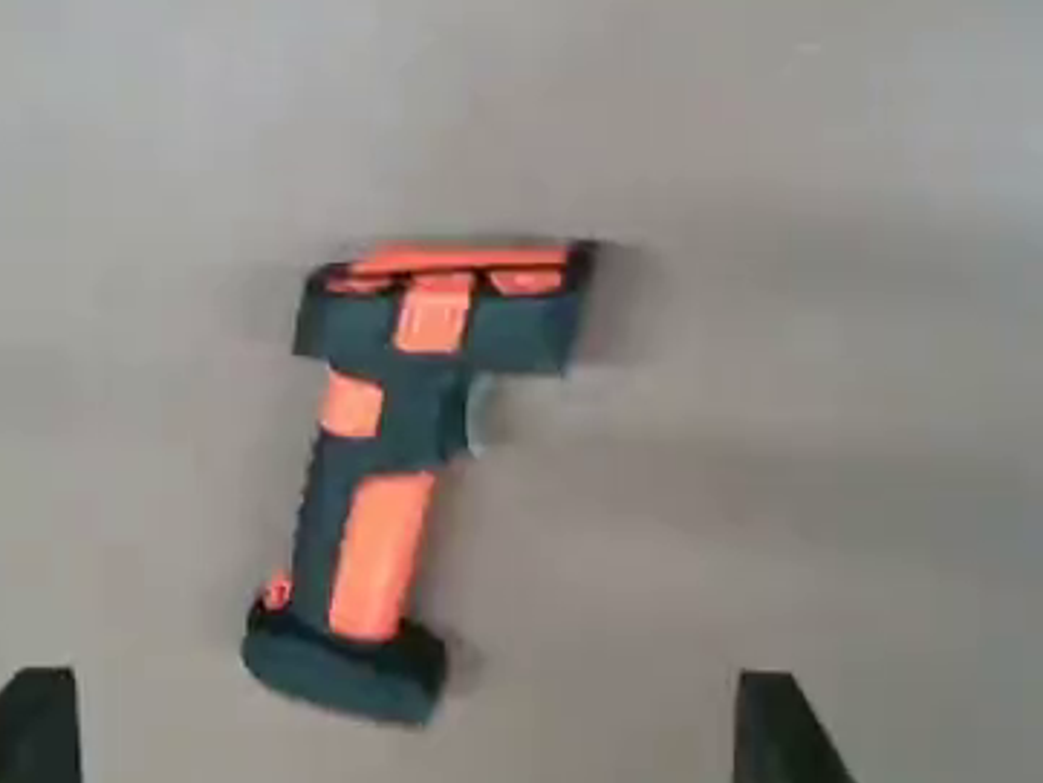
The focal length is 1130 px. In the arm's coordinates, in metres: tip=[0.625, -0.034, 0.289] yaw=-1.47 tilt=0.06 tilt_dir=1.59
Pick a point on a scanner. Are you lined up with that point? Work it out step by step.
Scanner: at (388, 475)
Spot straight below the gripper: (508, 368)
Offset right in the image ≈ -0.042 m
Offset up in the image ≈ -0.035 m
Image right, in the arm's axes = (cos(yaw), sin(yaw)) = (cos(-1.47), sin(-1.47)) = (0.101, -0.995)
Image up, in the arm's axes = (-sin(yaw), cos(yaw)) = (0.995, 0.101)
Move = offset right × image right + offset up × image up = -0.042 × (0.101, -0.995) + (-0.035) × (0.995, 0.101) = (-0.039, 0.038) m
Target = tip + move = (0.625, -0.034) + (-0.039, 0.038) = (0.586, 0.004) m
Distance to move = √((-0.039)² + 0.038²) = 0.054 m
Lined up (within 0.02 m)? 0.054 ≥ 0.02, so no
